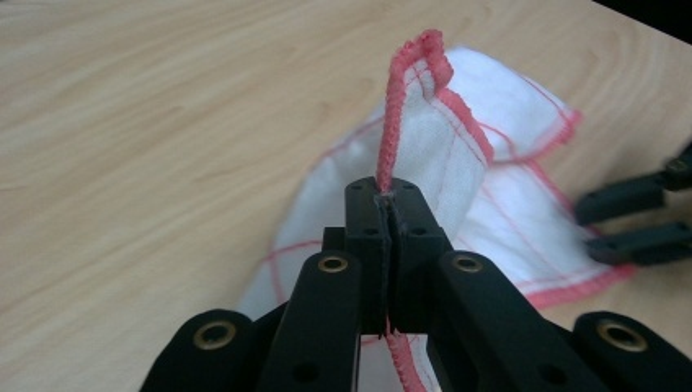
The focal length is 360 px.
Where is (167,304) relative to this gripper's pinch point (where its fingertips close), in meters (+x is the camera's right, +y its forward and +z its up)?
(-0.090, 0.044, -0.041)

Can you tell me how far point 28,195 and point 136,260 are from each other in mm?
74

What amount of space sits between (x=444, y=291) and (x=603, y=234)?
0.181m

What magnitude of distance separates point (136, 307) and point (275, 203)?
8.0 centimetres

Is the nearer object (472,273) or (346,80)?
(472,273)

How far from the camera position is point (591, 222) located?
19.4cm

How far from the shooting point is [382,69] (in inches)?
10.45

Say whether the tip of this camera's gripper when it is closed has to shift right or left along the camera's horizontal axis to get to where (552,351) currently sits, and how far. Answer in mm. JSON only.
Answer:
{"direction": "right", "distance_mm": 19}

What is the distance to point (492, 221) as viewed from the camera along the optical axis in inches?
7.68

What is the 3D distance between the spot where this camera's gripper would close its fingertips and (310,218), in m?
0.079

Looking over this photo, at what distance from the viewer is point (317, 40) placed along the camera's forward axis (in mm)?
280

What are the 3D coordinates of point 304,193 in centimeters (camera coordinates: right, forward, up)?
(-2.3, 19.5, 0.2)

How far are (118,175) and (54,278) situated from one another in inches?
2.35

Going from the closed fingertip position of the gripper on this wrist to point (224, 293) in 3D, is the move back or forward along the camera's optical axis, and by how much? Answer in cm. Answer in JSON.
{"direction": "forward", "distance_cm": 4.9}

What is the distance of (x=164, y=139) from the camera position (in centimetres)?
21.0

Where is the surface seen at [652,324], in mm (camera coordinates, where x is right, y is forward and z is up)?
(148, 171, -62)

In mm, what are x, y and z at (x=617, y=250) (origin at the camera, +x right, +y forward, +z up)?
(134, 173, -27)

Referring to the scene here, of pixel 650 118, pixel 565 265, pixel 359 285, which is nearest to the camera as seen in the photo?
pixel 359 285

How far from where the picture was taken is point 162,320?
0.504 feet

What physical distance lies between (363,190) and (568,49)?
30.3cm

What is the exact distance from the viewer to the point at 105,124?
21.4cm

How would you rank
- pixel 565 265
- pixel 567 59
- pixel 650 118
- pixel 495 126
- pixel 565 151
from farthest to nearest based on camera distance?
pixel 567 59 > pixel 650 118 > pixel 565 151 > pixel 495 126 > pixel 565 265

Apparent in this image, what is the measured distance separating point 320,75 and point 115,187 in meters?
0.149

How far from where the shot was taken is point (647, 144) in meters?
0.243

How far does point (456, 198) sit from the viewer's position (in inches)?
6.89

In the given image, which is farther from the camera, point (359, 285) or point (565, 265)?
point (565, 265)

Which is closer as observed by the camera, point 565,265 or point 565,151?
point 565,265
